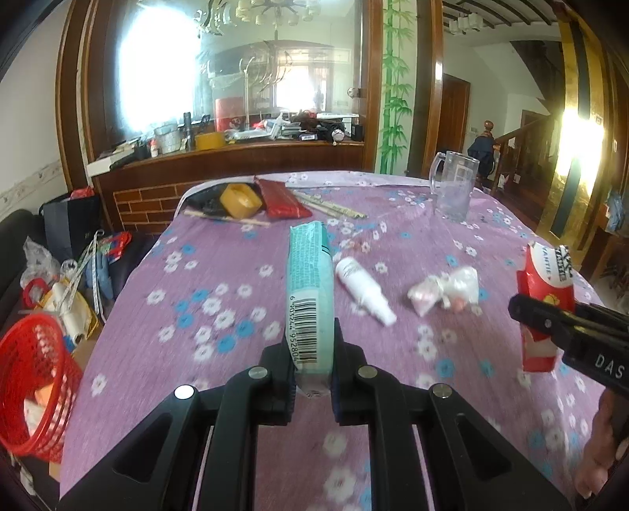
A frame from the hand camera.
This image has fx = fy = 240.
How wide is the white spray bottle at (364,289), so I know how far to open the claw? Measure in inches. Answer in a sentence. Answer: The width of the white spray bottle at (364,289) is 1.3 in.
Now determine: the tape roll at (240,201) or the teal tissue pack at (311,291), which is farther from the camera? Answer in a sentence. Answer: Out of the tape roll at (240,201) and the teal tissue pack at (311,291), the one further from the camera is the tape roll.
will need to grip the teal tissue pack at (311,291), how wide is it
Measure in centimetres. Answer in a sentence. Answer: The real-world width of the teal tissue pack at (311,291) is close to 1.9 cm.
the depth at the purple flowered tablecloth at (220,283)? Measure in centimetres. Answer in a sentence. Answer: Seen from the camera, the purple flowered tablecloth at (220,283) lies at a depth of 29.2 cm.
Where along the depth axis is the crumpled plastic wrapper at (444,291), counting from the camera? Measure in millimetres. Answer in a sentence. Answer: From the lens, the crumpled plastic wrapper at (444,291) is about 256 mm away.
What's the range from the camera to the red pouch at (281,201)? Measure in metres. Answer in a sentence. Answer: The red pouch at (281,201) has a depth from the camera of 0.452 m.
